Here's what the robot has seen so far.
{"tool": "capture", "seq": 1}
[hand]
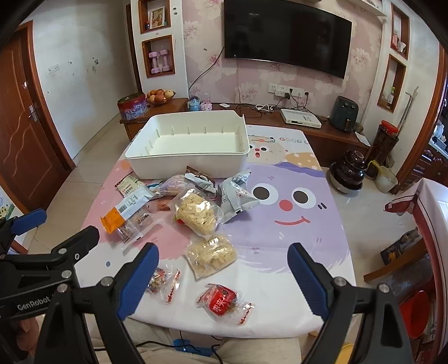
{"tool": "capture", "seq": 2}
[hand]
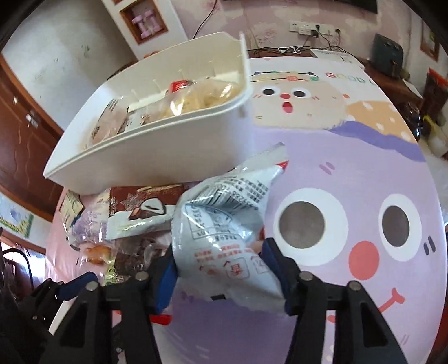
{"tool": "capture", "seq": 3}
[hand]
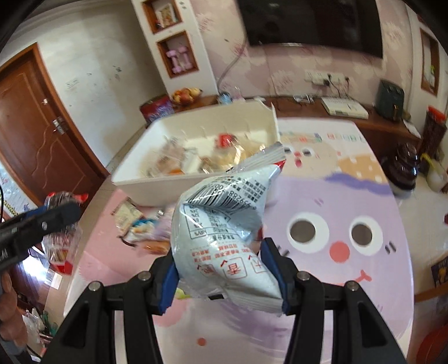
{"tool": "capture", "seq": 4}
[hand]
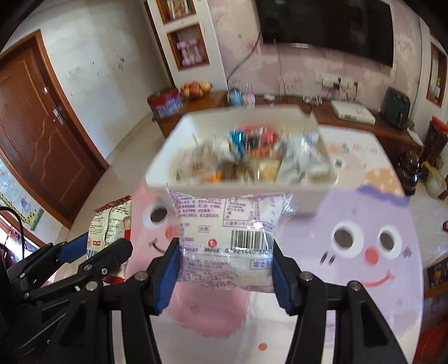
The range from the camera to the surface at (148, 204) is 37.2 centimeters.
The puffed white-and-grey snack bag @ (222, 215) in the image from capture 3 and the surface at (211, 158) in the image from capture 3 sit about 26.1 centimeters from each other.
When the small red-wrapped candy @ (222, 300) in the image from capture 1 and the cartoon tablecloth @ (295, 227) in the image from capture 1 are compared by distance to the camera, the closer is the small red-wrapped candy.
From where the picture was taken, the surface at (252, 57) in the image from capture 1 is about 118.4 centimeters away.
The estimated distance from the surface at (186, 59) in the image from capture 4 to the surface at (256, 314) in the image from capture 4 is 161.8 centimeters.
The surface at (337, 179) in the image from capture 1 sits 125.3 centimeters from the camera.
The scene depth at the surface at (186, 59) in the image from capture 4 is 120.2 centimeters.
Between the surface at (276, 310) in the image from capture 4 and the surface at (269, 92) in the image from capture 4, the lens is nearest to the surface at (276, 310) in the image from capture 4.
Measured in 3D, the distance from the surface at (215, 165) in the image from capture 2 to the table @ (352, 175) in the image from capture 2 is 13.1 centimeters.
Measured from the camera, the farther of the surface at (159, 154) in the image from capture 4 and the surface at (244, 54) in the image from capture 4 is the surface at (244, 54) in the image from capture 4.
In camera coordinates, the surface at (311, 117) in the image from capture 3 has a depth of 99.7 centimeters.
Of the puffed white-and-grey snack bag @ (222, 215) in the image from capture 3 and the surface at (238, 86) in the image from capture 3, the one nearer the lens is the puffed white-and-grey snack bag @ (222, 215) in the image from capture 3.
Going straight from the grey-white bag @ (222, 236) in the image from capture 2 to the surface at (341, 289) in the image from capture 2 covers 7.0 centimeters.
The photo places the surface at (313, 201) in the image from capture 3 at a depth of 26.4 centimeters.
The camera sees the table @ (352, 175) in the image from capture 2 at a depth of 13.7 centimeters.
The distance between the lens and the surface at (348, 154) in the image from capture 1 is 117.1 centimeters.
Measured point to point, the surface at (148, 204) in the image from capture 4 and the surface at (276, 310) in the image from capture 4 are 32.9 centimeters apart.
